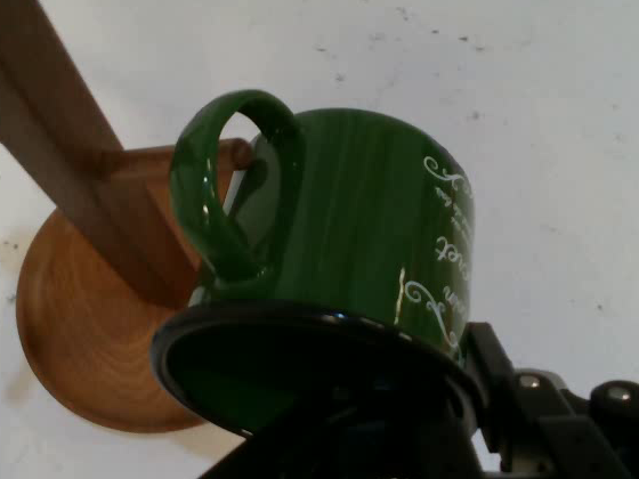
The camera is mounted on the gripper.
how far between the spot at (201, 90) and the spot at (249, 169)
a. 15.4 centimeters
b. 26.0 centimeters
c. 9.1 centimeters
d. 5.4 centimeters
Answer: b.
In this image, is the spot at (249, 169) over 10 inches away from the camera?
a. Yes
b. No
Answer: b.
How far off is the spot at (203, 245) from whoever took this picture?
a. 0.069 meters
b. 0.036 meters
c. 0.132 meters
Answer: c.
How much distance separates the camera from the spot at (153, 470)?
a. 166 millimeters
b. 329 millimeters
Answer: b.
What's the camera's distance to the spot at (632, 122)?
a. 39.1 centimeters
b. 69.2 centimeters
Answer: a.
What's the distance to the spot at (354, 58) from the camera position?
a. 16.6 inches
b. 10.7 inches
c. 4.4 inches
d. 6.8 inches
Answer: a.
